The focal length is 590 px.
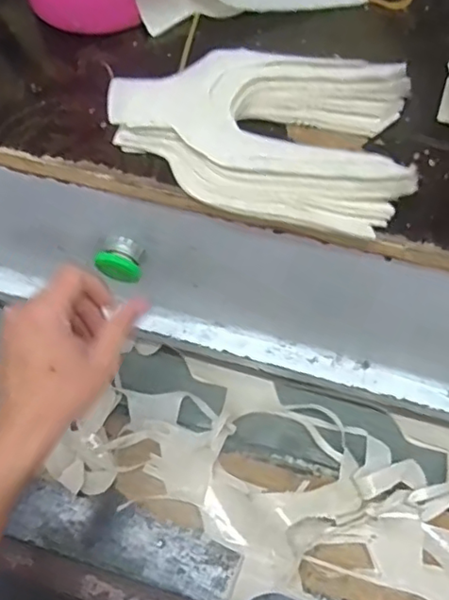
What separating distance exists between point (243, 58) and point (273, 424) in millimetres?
355

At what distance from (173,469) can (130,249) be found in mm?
238

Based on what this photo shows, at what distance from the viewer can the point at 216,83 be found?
1.283ft

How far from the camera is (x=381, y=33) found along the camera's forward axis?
0.448 meters

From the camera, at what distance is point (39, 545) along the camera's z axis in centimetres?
55.5

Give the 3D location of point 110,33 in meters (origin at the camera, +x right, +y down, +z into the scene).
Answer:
(-0.087, -0.203, 0.449)

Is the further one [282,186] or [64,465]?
[64,465]

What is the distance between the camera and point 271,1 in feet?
1.463

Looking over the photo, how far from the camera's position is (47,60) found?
44.4 centimetres

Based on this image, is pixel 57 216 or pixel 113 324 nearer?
pixel 113 324

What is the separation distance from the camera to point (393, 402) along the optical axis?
0.539m

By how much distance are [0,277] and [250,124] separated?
34.1 centimetres

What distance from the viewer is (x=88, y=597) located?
517mm

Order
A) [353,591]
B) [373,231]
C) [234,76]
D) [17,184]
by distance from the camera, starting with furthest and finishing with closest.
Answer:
[17,184], [353,591], [234,76], [373,231]

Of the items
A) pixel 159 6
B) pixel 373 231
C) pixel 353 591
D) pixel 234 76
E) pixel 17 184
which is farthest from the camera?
pixel 17 184

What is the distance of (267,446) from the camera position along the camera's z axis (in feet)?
1.967

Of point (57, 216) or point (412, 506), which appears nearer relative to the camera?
point (412, 506)

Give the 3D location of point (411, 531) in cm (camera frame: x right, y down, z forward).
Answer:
(17.4, 21.5, 54.8)

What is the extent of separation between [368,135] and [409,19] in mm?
127

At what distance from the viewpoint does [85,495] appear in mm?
583

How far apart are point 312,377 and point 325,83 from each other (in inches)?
10.67

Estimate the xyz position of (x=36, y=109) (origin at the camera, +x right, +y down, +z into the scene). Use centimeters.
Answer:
(-13.4, -13.6, 42.0)

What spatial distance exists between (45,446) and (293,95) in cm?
29.5
